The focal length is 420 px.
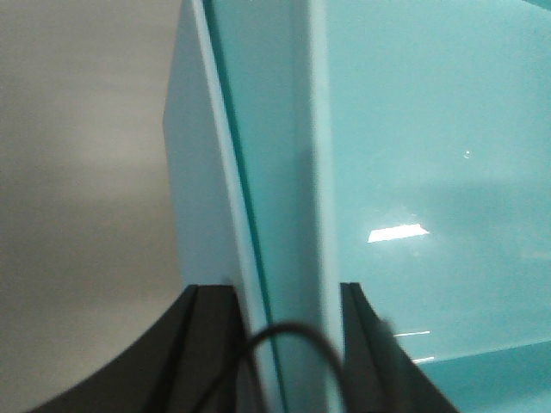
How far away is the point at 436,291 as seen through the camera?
0.679 feet

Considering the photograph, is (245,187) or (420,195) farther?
(420,195)

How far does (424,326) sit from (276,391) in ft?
0.427

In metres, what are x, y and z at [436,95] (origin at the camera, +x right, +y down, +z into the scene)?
(0.085, -0.046, 0.214)

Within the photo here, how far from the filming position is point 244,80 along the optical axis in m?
0.112

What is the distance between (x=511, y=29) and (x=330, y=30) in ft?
0.424

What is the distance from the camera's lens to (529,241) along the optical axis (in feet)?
0.793

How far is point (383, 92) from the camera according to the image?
0.199 metres

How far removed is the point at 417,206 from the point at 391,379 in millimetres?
145

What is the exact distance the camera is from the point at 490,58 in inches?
9.35

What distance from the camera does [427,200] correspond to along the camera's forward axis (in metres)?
0.206

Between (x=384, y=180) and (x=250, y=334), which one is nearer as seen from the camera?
(x=250, y=334)

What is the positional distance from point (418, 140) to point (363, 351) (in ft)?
0.495

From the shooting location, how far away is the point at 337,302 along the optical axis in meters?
0.082

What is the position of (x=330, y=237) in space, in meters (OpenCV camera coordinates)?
(0.012, 0.009, 0.078)

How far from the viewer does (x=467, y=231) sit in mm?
220

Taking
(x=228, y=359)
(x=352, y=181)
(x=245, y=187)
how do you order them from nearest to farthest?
(x=228, y=359), (x=245, y=187), (x=352, y=181)

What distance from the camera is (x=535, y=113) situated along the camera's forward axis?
24.8 centimetres

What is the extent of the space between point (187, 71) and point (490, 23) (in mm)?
183

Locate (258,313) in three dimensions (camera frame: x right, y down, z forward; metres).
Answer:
(-0.002, 0.028, 0.096)

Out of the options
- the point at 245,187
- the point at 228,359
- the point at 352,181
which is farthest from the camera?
the point at 352,181

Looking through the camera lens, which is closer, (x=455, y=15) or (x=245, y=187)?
(x=245, y=187)

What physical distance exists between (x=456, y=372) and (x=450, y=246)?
0.202 feet
